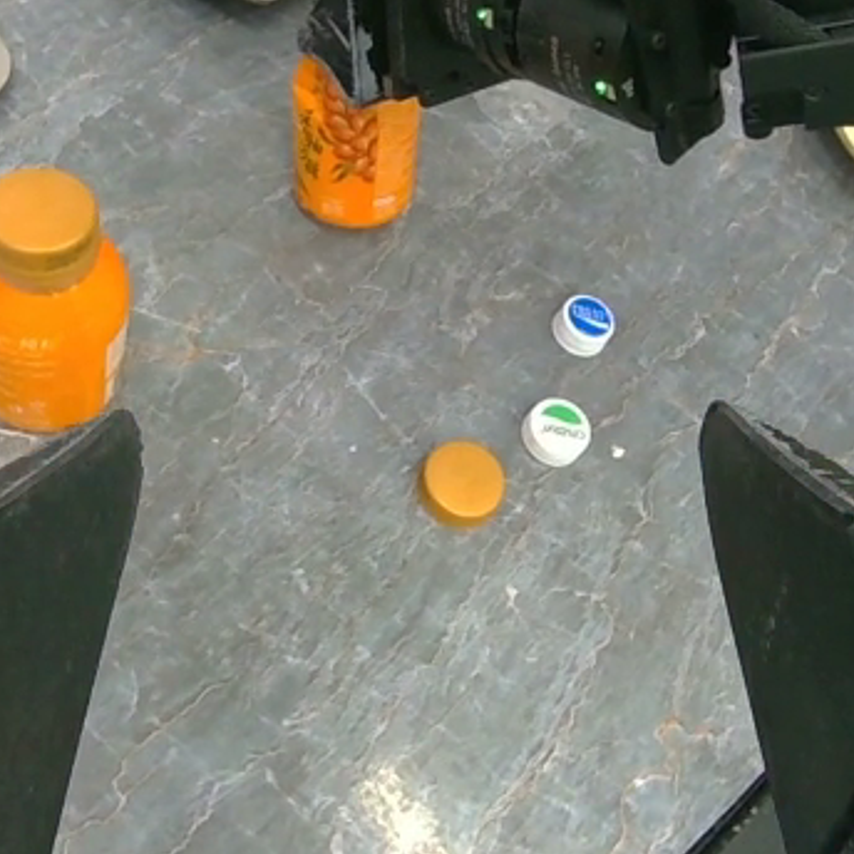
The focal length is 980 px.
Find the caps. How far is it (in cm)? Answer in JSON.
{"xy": [462, 482], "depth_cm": 44.7}
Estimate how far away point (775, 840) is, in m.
0.40
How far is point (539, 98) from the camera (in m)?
0.63
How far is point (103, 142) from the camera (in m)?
0.51
